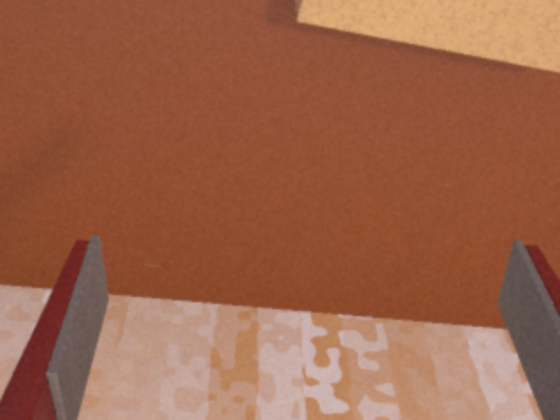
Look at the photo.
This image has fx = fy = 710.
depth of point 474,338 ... 563 millimeters
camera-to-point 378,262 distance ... 532 millimeters
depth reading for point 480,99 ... 450 millimeters
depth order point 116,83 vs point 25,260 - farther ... Point 25,260
